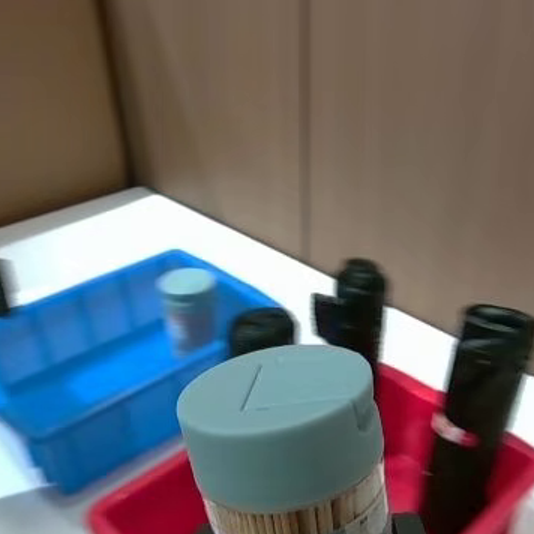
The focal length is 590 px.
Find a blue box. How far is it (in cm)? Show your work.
Position in the image: (80, 371)
Opposite edges: (1, 419), (241, 284)
Span in the image = sqrt((241 - 1)^2 + (419 - 284)^2) = 275 px
Real span: about 23.9 cm
Depth = focal length * real span / span in the image = 590 * 23.9 / 275 = 51.3 cm
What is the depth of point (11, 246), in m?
0.783
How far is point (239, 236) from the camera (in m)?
0.800
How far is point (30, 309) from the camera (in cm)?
52.6
